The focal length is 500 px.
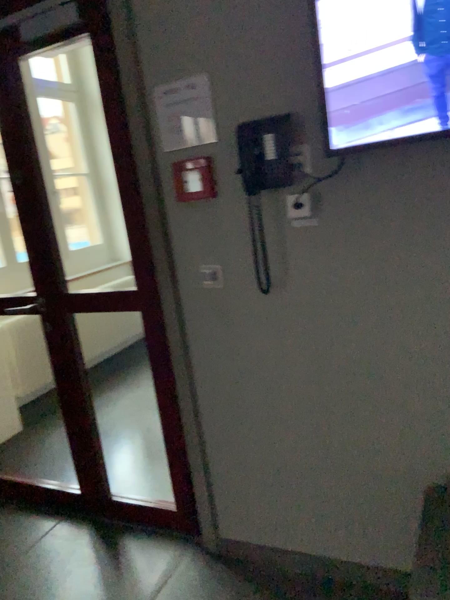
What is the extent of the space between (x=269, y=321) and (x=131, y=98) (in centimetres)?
92

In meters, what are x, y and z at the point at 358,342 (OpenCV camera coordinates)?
(0.43, 0.16, 1.60)

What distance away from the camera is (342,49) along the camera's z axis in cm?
137

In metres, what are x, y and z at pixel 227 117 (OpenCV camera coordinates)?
(0.01, -0.57, 1.61)

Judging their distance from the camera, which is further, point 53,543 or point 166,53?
point 53,543

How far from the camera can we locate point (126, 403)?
3.70 metres

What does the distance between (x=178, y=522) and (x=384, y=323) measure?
1325 mm

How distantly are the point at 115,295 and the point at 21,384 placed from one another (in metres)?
2.13

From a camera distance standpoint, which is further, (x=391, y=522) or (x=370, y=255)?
(x=391, y=522)

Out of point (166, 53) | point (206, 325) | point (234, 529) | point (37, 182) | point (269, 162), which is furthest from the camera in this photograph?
point (37, 182)

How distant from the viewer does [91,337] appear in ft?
14.8

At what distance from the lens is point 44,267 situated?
2199 millimetres

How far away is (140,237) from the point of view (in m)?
1.90

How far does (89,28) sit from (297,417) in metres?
1.52

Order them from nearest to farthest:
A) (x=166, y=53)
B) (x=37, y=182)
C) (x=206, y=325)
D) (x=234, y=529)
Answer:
(x=166, y=53)
(x=206, y=325)
(x=234, y=529)
(x=37, y=182)

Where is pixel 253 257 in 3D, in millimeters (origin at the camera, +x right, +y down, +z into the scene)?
(98, -120, 1687)

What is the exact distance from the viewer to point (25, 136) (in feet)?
6.89

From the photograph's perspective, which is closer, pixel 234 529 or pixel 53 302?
pixel 234 529

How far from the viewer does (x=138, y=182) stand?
1.86m

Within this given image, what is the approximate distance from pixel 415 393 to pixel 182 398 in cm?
86

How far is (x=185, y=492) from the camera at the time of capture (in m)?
2.11

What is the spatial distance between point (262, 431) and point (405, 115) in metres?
1.16

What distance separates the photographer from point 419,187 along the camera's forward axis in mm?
1409
